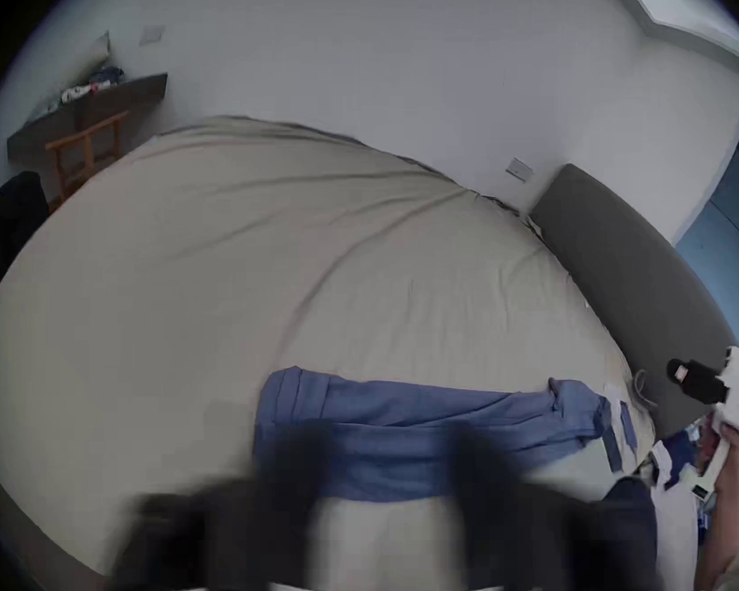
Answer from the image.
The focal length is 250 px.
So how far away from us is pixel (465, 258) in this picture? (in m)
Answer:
About 0.647 m.
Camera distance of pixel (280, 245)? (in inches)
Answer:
About 17.1 in.
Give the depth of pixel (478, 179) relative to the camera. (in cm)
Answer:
It's roughly 129.2 cm from the lens.
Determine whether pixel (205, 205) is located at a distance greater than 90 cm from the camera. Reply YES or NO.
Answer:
NO.
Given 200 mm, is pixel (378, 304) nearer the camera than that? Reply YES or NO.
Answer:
NO.
